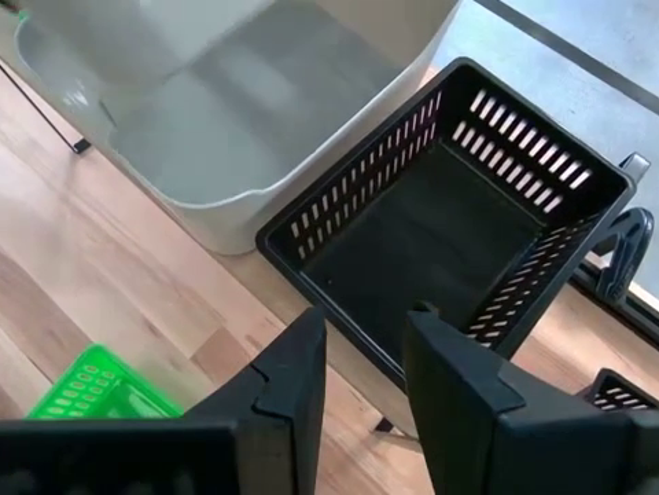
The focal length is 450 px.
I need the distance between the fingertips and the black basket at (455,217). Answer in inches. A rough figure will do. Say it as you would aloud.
Seven inches
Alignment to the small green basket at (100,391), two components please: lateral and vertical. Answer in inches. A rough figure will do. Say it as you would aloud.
Seven inches to the left / seven inches down
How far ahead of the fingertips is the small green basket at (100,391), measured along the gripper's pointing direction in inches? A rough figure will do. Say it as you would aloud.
Eight inches
